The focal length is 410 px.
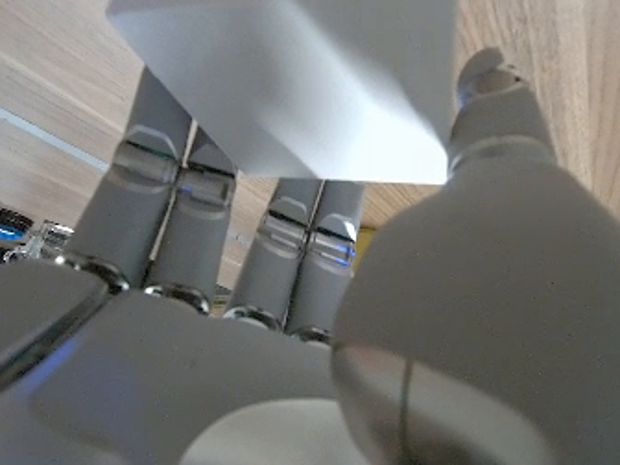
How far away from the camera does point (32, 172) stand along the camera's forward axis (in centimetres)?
41.0

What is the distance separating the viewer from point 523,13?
0.510 feet

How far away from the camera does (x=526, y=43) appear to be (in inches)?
6.57

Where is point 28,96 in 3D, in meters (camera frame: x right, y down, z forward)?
(-0.188, -0.084, 0.280)

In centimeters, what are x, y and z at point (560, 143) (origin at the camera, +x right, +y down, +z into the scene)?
(14.0, -4.6, 22.3)

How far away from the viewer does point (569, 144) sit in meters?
0.22

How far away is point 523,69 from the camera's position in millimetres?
180

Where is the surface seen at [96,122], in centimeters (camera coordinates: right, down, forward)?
(-15.2, -7.3, 29.7)

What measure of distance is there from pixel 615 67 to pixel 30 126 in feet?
1.24

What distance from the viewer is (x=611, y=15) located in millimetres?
149

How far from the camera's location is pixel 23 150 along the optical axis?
362 mm

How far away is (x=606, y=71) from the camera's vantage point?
0.565 ft

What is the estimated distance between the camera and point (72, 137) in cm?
32.3
